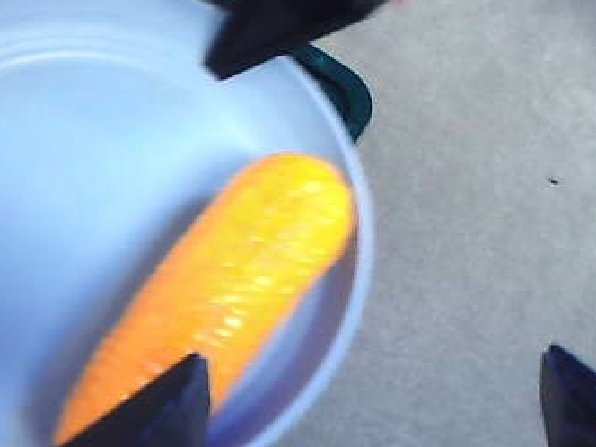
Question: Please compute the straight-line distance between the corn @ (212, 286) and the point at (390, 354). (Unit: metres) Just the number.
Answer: 0.112

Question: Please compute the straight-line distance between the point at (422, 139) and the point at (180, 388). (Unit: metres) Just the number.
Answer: 0.332

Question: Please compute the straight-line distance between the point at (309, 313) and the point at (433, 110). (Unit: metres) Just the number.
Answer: 0.151

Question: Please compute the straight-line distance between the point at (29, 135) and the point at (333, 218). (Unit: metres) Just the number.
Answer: 0.132

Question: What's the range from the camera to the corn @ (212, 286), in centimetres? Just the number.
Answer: 29.5

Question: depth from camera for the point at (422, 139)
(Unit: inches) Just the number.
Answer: 16.8

